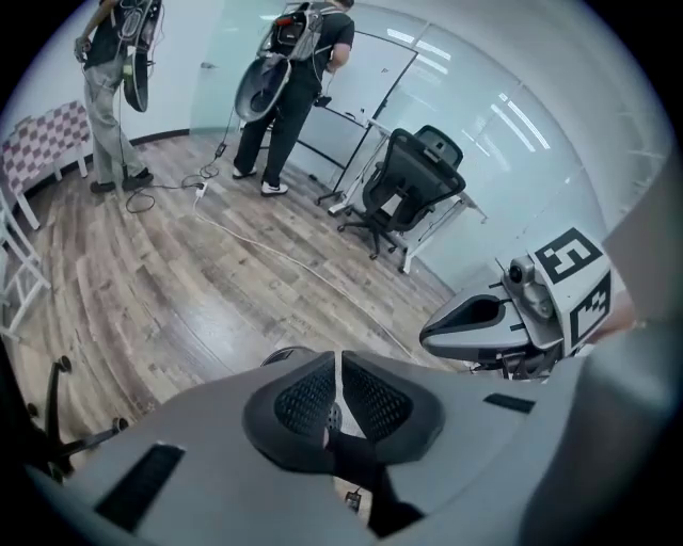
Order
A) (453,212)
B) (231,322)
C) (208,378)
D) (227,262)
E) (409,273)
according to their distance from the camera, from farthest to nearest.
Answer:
(409,273) → (453,212) → (227,262) → (231,322) → (208,378)

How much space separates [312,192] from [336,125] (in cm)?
84.2

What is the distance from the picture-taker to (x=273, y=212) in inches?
45.72

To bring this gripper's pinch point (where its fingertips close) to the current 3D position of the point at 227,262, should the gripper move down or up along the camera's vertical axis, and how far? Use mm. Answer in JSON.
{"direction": "up", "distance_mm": 113}

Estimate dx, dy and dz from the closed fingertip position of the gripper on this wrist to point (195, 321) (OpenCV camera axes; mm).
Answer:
(-598, 146, 424)

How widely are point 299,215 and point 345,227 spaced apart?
1.478 ft

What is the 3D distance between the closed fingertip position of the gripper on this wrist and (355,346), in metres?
0.795

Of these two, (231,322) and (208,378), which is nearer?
(208,378)

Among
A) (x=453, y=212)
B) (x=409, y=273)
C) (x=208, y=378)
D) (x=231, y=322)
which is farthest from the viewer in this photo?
(x=409, y=273)

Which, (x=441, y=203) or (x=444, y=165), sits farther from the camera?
(x=441, y=203)

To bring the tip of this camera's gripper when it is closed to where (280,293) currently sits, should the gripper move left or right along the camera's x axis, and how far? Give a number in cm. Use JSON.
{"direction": "left", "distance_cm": 30.2}

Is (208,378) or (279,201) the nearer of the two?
(208,378)

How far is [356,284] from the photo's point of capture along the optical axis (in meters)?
1.115

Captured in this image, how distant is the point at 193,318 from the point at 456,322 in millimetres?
838

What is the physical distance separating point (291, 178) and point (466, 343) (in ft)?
6.640

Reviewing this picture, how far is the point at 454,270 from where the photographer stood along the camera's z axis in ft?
5.799

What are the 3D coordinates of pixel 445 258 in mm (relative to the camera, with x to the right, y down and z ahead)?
(1324, -190, 1744)

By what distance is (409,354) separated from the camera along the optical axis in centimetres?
94.5

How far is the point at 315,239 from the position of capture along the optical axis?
1193 millimetres

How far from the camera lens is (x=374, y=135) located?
1.266 metres

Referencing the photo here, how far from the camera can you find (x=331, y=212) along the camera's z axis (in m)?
1.476

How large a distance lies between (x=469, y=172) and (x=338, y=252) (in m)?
1.553

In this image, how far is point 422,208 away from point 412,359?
40.91 inches

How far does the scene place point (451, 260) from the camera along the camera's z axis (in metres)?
1.722

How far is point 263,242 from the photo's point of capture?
0.949 meters

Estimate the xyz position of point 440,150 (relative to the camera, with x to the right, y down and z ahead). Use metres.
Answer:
(0.531, -0.636, 0.624)

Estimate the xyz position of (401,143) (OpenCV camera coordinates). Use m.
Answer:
(0.363, -0.733, 0.720)
